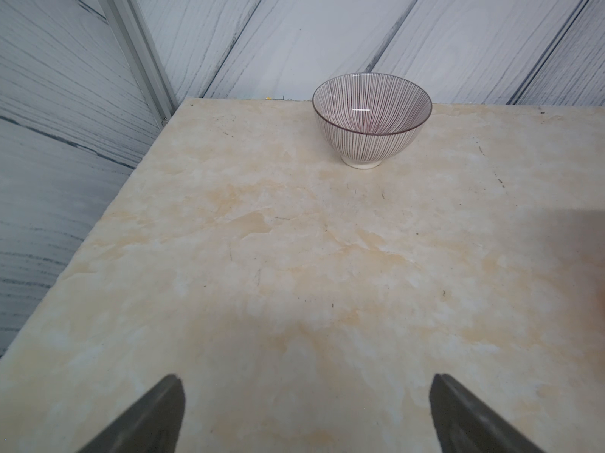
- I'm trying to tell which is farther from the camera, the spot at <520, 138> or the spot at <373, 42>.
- the spot at <373, 42>
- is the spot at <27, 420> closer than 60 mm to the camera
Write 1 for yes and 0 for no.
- 0
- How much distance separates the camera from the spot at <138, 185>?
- 271 mm
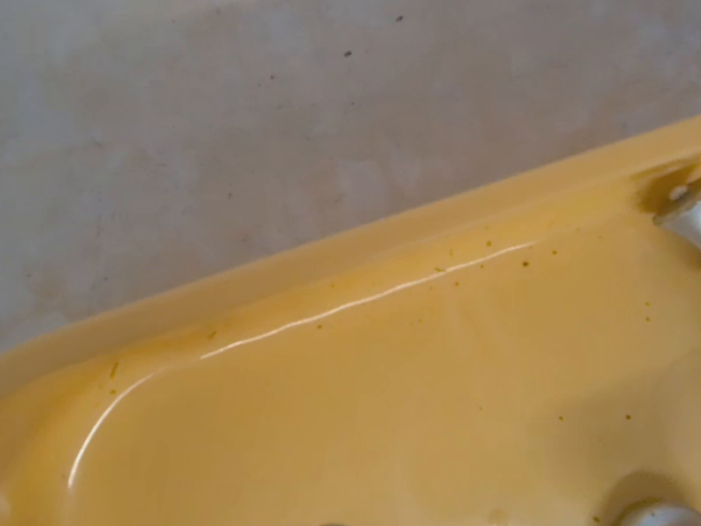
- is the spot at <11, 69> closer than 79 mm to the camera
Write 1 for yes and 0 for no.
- 0
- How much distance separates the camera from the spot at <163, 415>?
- 151 mm
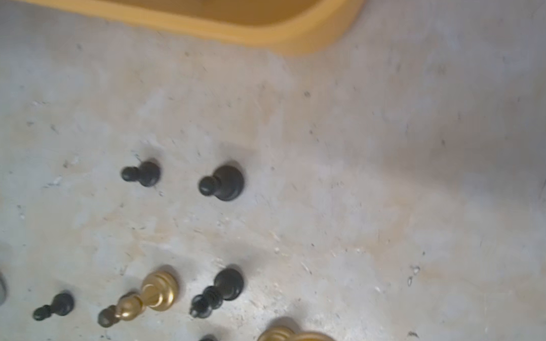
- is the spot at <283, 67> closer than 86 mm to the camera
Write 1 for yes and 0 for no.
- 0
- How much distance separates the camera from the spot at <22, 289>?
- 282 mm
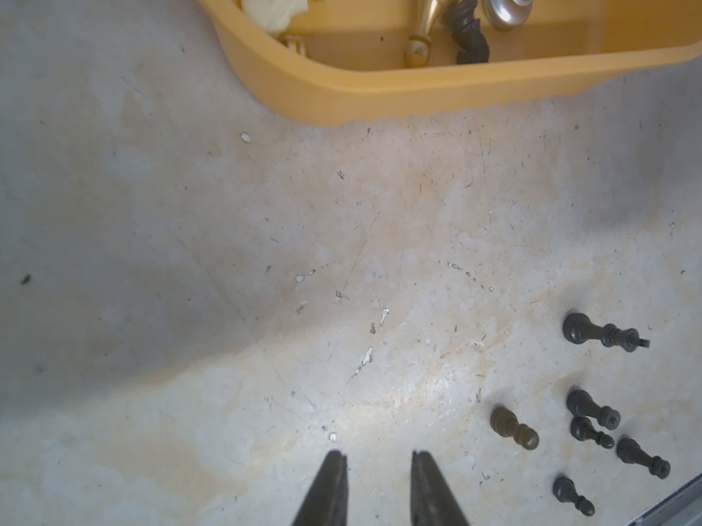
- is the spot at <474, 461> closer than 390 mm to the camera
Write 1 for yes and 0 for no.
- 1
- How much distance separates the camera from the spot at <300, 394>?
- 161 mm
